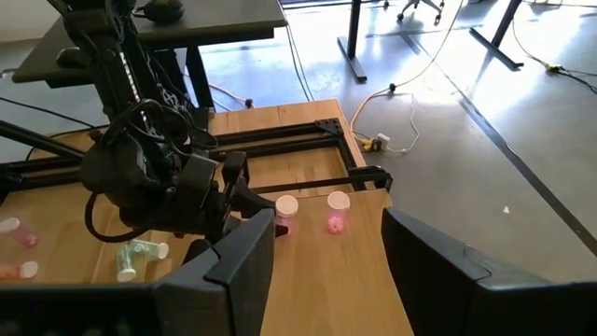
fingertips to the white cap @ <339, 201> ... 25.4 cm
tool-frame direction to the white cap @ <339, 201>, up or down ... down
